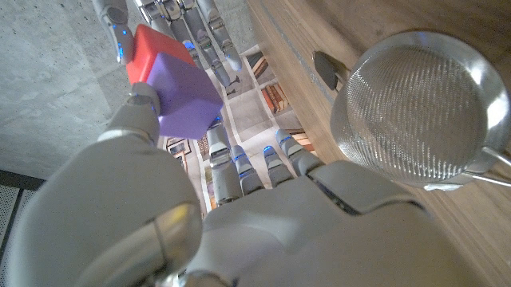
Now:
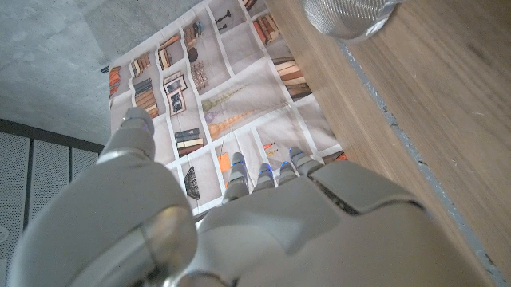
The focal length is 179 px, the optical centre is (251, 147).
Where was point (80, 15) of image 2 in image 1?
[93, 78]
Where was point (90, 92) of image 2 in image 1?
[92, 143]
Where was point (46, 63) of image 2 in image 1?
[52, 118]
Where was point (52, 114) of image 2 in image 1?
[49, 163]
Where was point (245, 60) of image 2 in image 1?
[253, 129]
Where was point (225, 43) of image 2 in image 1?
[233, 108]
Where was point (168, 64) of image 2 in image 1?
hidden
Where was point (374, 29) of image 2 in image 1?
[437, 185]
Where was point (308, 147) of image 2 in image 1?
hidden
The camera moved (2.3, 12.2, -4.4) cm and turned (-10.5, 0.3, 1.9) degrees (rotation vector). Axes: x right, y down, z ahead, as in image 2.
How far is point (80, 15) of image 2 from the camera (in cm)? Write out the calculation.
In image 1: (93, 78)
Lens distortion: small, but non-square pixels can throw off triangulation
Depth by eye ~ 75.1 cm
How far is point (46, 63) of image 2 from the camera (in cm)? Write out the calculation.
In image 1: (52, 118)
Lens distortion: small, but non-square pixels can throw off triangulation
Depth by eye ~ 86.3 cm
